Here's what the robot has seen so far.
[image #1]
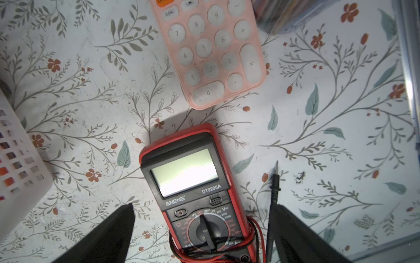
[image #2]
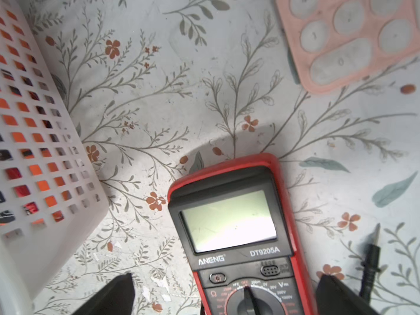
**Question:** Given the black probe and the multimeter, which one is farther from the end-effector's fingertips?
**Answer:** the black probe

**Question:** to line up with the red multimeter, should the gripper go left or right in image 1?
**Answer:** left

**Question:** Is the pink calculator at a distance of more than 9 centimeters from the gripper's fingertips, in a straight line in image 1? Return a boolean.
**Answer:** true

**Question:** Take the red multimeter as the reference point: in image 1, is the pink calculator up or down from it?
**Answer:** up

